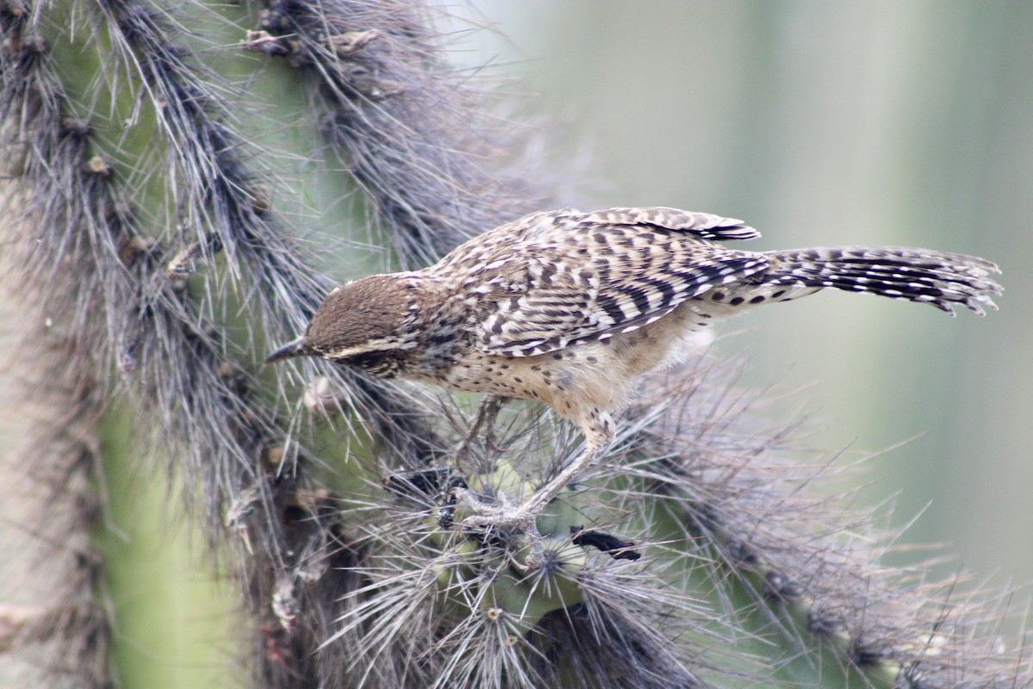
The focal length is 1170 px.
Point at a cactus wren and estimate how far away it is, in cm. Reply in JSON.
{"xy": [596, 311], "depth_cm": 30.4}
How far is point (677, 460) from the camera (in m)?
0.31
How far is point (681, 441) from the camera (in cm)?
31.0
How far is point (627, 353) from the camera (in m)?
0.31
